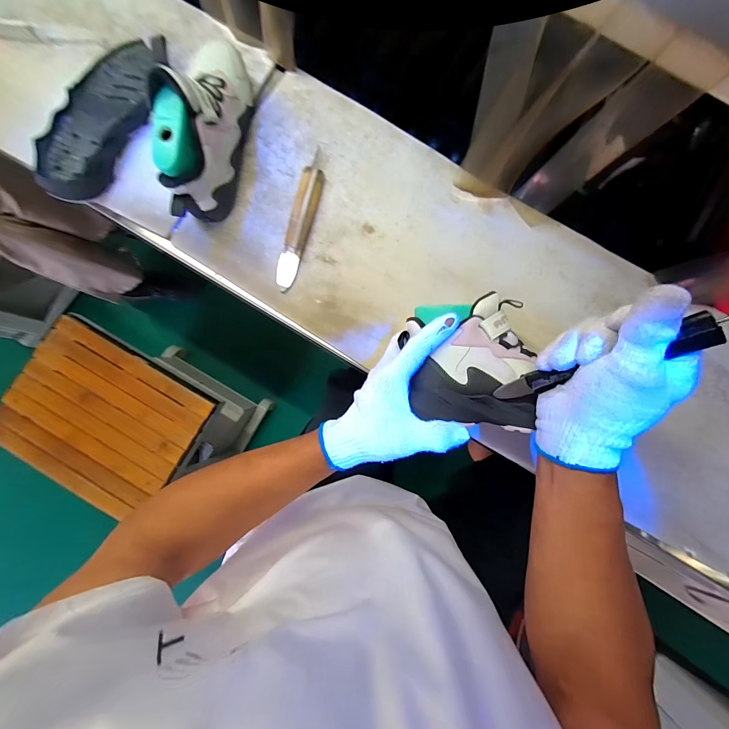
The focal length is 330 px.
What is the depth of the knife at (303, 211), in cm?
43.1
